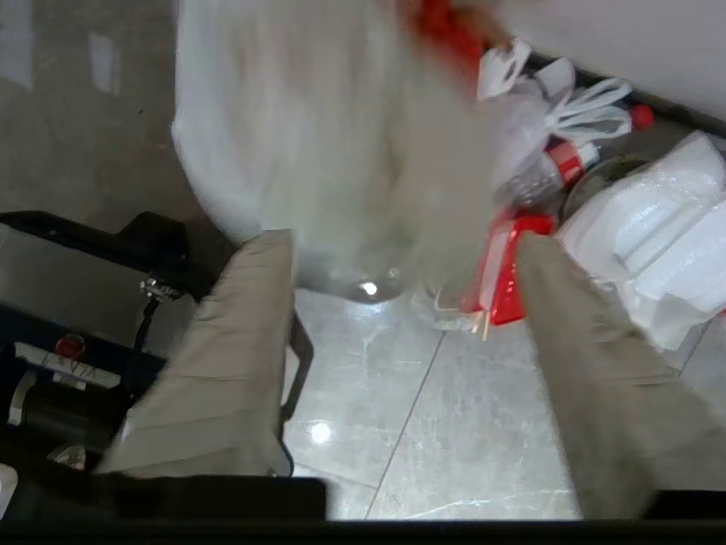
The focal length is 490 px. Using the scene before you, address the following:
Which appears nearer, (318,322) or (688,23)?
(688,23)

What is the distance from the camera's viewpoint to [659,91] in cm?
62.4

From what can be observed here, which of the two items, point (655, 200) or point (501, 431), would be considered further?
point (501, 431)

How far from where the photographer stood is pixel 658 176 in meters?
0.606

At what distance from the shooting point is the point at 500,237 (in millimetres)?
679

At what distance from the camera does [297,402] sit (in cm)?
84.7

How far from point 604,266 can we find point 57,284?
2.189ft

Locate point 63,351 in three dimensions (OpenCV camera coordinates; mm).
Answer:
(-355, 94, 576)

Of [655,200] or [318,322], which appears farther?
[318,322]

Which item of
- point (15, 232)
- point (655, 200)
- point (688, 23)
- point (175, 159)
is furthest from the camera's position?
point (175, 159)

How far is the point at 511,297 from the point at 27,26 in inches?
31.84

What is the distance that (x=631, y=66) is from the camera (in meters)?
0.567

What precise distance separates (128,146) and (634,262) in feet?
2.453

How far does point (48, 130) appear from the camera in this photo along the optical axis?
0.749m

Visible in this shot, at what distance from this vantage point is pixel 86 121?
0.744 m

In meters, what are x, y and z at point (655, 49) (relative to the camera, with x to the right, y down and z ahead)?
(0.295, -0.225, 0.489)

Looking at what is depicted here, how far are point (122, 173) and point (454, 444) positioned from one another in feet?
2.335

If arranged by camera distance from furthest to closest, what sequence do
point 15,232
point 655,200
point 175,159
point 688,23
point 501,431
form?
1. point 501,431
2. point 175,159
3. point 655,200
4. point 15,232
5. point 688,23

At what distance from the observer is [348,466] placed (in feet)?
2.881

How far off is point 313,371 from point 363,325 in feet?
0.394

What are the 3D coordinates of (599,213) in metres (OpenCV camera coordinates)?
(0.307, -0.077, 0.632)

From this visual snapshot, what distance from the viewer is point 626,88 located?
62.2 centimetres

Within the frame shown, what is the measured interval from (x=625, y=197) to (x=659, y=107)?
0.505 ft
